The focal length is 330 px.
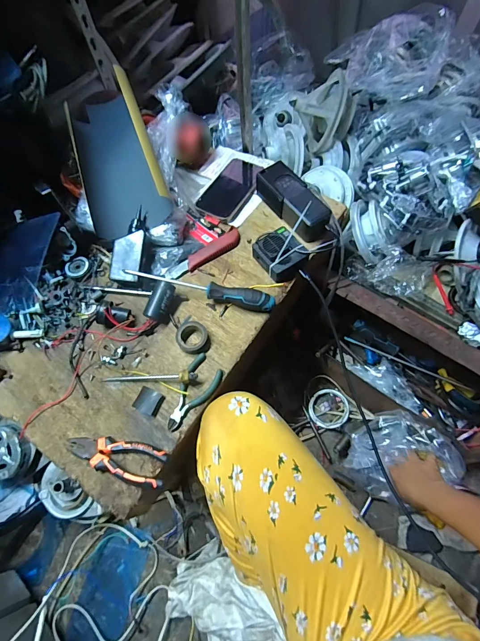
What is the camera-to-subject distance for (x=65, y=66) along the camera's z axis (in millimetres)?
712

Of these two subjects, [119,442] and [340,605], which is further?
[119,442]

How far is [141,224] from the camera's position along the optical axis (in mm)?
589

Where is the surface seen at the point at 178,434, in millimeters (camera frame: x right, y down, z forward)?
(-89, 166, 483)

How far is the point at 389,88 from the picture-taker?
2.058 feet

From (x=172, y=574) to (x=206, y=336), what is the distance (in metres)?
0.519

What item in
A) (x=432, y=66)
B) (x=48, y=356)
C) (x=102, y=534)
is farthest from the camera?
(x=102, y=534)

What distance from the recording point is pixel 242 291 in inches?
21.28

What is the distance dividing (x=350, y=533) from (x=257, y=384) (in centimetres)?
39.6

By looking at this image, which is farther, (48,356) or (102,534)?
(102,534)

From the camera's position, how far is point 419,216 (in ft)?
2.068

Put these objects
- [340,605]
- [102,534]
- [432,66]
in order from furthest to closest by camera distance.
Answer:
[102,534], [432,66], [340,605]

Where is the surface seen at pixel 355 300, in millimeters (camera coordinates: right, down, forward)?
(229, -40, 658)

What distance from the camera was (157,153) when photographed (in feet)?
2.027

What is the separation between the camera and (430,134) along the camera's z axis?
64.9cm

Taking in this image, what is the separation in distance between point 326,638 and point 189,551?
38.4 cm

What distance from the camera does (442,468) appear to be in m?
0.665

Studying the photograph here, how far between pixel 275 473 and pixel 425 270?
20.98 inches

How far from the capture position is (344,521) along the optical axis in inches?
16.81

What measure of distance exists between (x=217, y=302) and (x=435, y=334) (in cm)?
41.0

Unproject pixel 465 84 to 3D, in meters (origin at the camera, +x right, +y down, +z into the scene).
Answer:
(0.453, -0.473, 0.667)

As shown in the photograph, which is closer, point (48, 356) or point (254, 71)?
point (48, 356)

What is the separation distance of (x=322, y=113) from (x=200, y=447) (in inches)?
28.98
